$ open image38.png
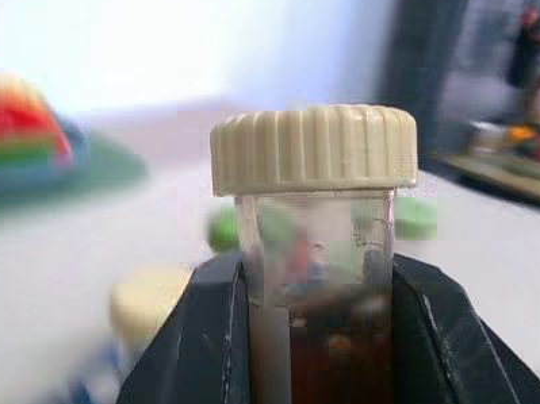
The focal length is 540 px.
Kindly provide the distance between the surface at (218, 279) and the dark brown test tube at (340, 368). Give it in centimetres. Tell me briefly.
Roughly 2.3 centimeters.
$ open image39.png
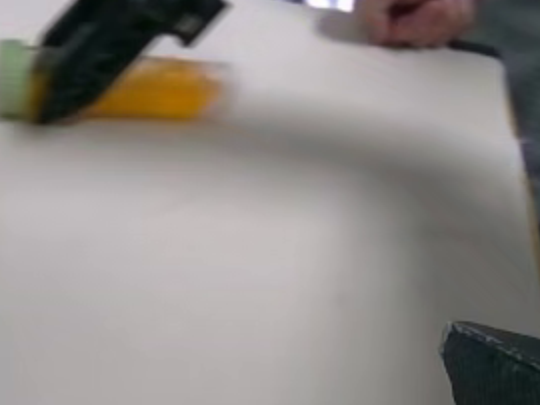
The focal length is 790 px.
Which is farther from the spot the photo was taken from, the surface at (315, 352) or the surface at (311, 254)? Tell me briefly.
The more distant is the surface at (311, 254).
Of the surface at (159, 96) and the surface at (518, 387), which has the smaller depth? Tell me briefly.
The surface at (518, 387) is closest.
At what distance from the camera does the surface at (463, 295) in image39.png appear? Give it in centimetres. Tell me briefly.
The surface at (463, 295) in image39.png sits about 31.7 centimeters away.
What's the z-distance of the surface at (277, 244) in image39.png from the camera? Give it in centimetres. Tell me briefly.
Depth: 32.0 centimeters.
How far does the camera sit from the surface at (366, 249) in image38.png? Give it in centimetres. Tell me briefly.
Maybe 8.1 centimeters.
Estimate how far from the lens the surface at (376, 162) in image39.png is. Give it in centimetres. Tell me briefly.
It's 40.9 centimeters away.
